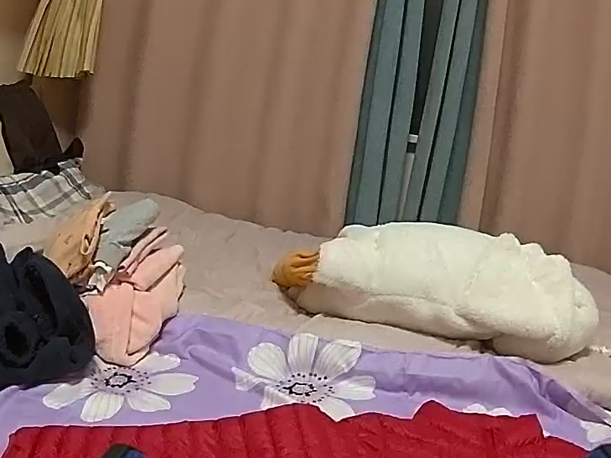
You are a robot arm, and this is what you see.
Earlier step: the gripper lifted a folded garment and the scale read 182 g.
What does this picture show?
It shows a bed by a curtained window with clothes, bedding and a fluffy rolled-up item lying on it.
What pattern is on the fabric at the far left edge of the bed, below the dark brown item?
A plaid check
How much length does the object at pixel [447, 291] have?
It measures roughly 561 mm.
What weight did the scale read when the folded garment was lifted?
The scale read 182 g.
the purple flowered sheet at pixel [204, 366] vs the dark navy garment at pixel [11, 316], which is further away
My answer is the purple flowered sheet.
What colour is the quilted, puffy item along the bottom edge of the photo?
The quilted item is red.
